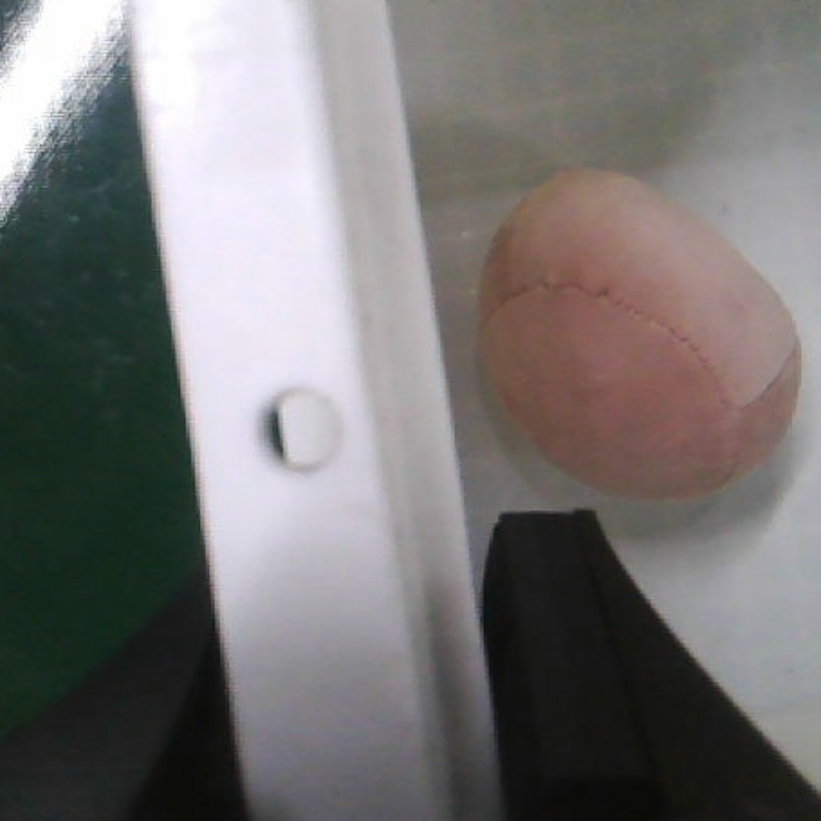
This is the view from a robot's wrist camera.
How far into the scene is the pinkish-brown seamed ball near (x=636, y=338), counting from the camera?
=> approx. 20.6 cm
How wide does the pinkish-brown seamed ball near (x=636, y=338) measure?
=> approx. 8.7 cm
